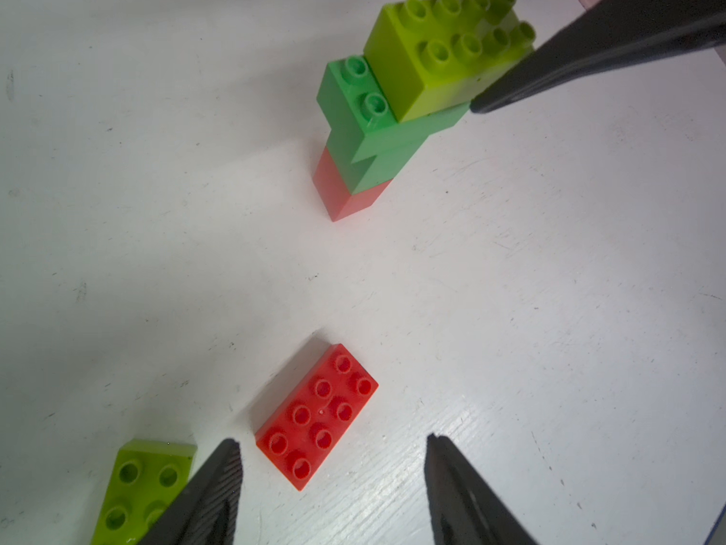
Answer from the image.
If the green toy brick at pixel (444, 43) were spun around to face directly away from the lime green lego brick at pixel (150, 476), which side of the picture would it be facing, left or right? -> right
If paper is unrolled rightward across the image from beyond both, which of the lime green lego brick at pixel (150, 476) or the green toy brick at pixel (444, 43) vanishes under it first? -> the lime green lego brick
